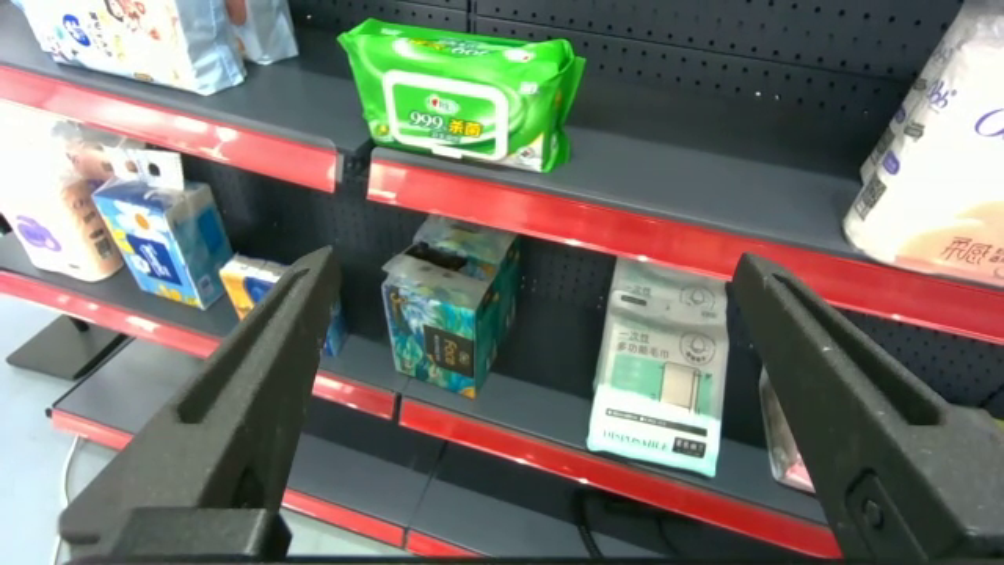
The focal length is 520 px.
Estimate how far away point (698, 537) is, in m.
0.954
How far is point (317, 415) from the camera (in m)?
1.066
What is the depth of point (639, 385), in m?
0.698
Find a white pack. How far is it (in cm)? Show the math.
Position in the image: (664, 353)
Endpoints: (599, 356), (726, 377)
Apparent span = sqrt((726 - 599)^2 + (377 - 356)^2) = 129 px
Real span: about 17.2 cm
Depth = focal length * real span / apparent span = 520 * 17.2 / 129 = 69.3 cm
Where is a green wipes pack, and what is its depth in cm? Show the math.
Position in the image: (468, 94)
Endpoints: (356, 84), (570, 107)
Apparent span = sqrt((570 - 356)^2 + (107 - 84)^2) = 215 px
Real span: about 18.8 cm
Depth = focal length * real span / apparent span = 520 * 18.8 / 215 = 45.5 cm
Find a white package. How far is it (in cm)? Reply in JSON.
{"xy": [267, 52], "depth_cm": 59.7}
